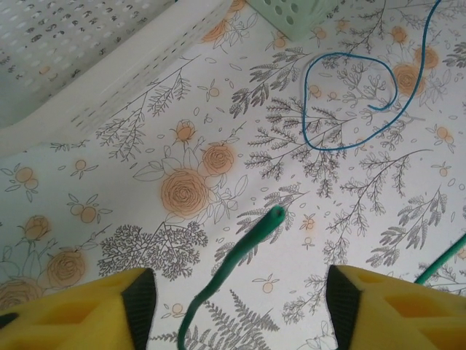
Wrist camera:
- Gripper needs to go left or right to reach the white basket seen at [54, 41]?
= left
- Which way is the teal basket seen at [295, 17] from the fingertips, left or right, and how far, in cm? Digits only. Count right as positive.
= 5.3
- The white basket seen at [54, 41]: how far in front of the fingers, along the direction the hand points, in cm? Digits only.
= 20.7
- What's the distance to the teal basket seen at [295, 17] from the camera position, in cm? Digits only.
= 26.1
